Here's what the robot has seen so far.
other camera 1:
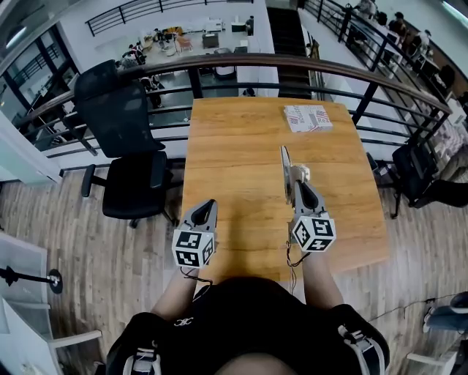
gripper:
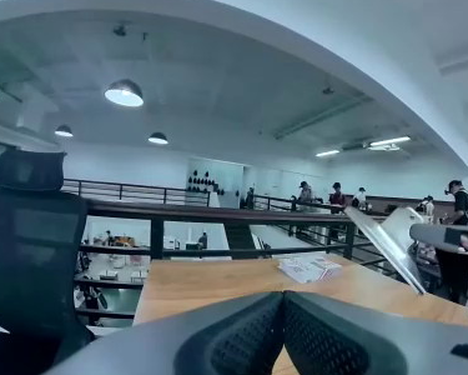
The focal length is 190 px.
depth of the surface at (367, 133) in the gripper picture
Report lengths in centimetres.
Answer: 533 cm
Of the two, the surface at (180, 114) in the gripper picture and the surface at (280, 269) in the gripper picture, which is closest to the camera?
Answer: the surface at (280, 269) in the gripper picture
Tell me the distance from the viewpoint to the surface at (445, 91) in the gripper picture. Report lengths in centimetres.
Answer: 196 cm
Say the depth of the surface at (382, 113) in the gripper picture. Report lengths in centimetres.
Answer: 398 cm
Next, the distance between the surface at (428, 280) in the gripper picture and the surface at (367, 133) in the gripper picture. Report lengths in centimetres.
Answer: 593 cm
